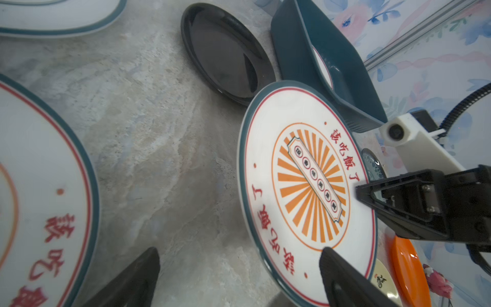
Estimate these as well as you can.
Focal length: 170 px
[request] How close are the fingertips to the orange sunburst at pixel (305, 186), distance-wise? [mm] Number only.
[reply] 85
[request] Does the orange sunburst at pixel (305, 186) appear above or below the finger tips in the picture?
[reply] above
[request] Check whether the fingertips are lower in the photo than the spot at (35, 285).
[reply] no
